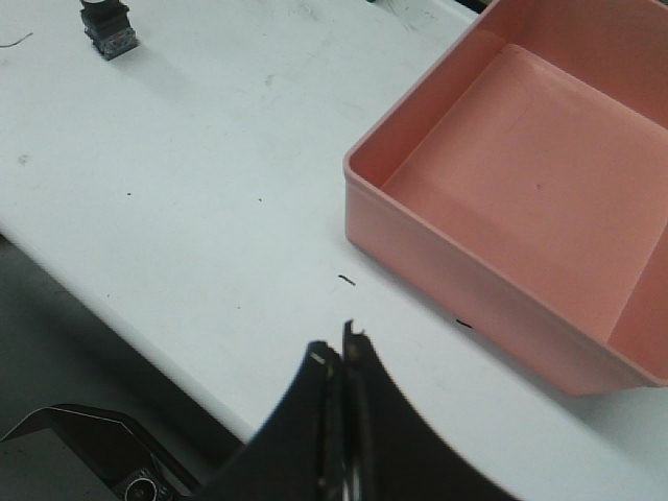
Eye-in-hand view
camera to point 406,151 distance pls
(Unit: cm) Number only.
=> 44.9
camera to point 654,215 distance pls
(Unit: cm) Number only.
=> 46.0
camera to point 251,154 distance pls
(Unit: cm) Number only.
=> 45.4
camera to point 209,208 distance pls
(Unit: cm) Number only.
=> 42.6
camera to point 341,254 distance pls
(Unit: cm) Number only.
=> 41.8
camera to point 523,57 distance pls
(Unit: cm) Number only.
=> 53.1
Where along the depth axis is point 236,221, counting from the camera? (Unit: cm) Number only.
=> 42.3
